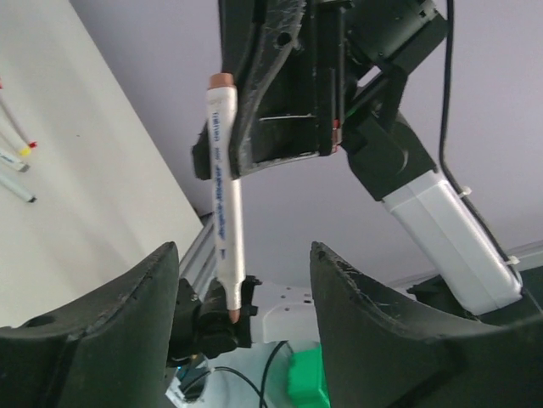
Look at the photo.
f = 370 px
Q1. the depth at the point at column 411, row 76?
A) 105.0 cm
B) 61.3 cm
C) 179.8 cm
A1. B) 61.3 cm

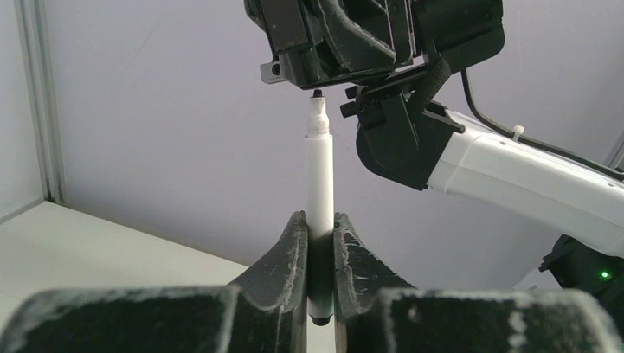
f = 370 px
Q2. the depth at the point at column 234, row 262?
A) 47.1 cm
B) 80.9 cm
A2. B) 80.9 cm

